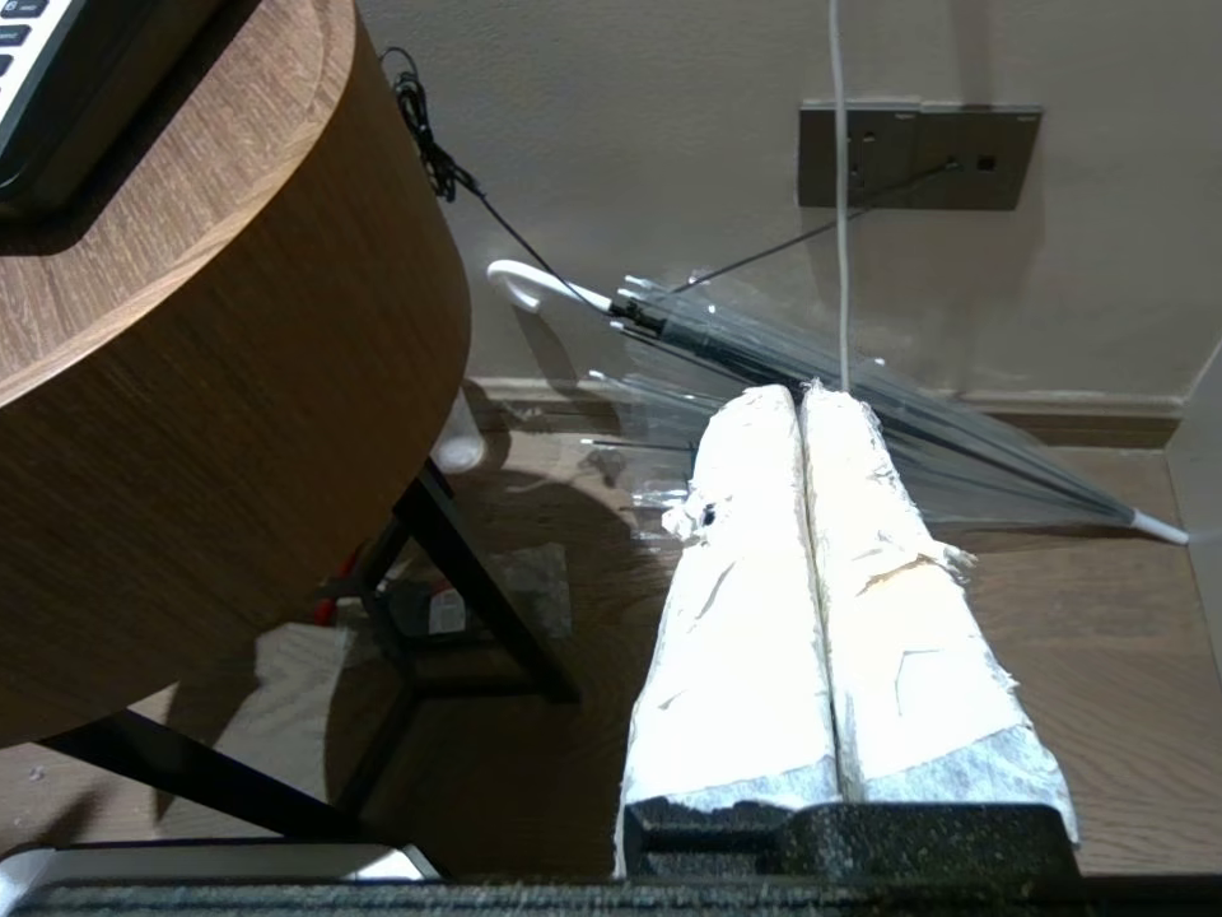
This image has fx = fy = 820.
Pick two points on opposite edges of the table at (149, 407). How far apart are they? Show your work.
True size ~ 16.8 cm
Edges: (33, 243), (292, 610)
Size in pixels = sqrt((292 - 33)**2 + (610 - 243)**2) = 449 px
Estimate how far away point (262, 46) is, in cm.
34.5
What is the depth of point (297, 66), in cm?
33.5
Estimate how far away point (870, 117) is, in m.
0.606
